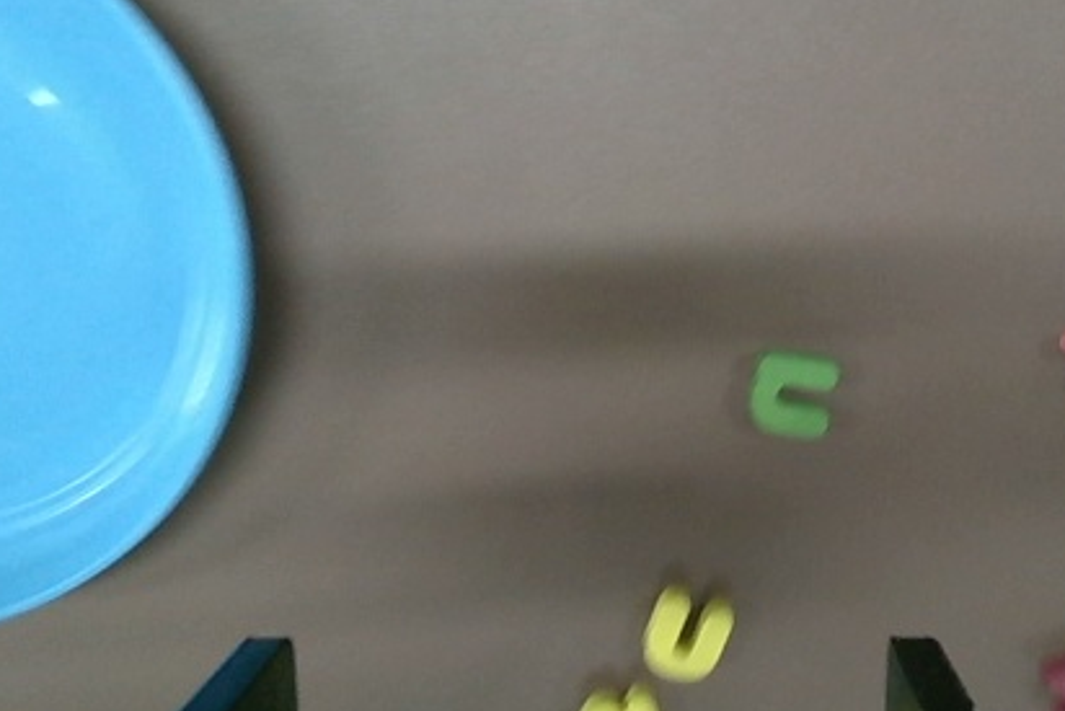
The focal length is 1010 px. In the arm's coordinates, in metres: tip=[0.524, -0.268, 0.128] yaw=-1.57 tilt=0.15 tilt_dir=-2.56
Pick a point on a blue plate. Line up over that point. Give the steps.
Blue plate: pixel (37, 257)
Where the gripper would land: (582, 393)
Offset right in the picture ≈ -0.145 m
Offset up in the picture ≈ 0.048 m
Picture right, in the arm's axes = (cos(yaw), sin(yaw)) = (cos(-1.57), sin(-1.57)) = (0.001, -1.000)
Picture up, in the arm's axes = (-sin(yaw), cos(yaw)) = (1.000, 0.001)
Move = offset right × picture right + offset up × picture up = -0.145 × (0.001, -1.000) + 0.048 × (1.000, 0.001) = (0.048, 0.145) m
New position = tip + move = (0.524, -0.268) + (0.048, 0.145) = (0.572, -0.123) m
Length of the move = √(0.048² + 0.145²) = 0.153 m
Lined up already (within 0.02 m)? 0.153 ≥ 0.02, so no
